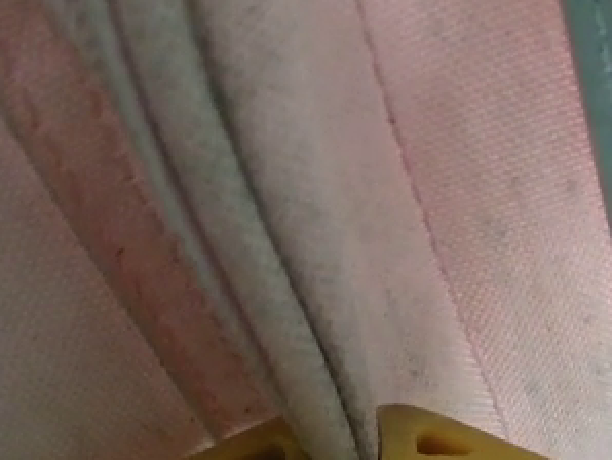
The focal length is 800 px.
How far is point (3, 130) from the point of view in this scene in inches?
3.18

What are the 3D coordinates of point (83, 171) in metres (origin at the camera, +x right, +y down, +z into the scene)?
(-0.023, -0.006, 0.082)

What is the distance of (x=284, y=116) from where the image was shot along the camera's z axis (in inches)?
2.88

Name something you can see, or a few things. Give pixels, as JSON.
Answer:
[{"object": "bag", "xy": [391, 74]}]

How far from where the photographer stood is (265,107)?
7.2cm

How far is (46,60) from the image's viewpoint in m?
0.076

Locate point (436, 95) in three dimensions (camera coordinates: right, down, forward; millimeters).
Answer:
(17, -17, 101)

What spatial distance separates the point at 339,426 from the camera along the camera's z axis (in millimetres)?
80

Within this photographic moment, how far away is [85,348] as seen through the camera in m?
0.093

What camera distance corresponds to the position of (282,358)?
0.078 m

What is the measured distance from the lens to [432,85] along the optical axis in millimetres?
100
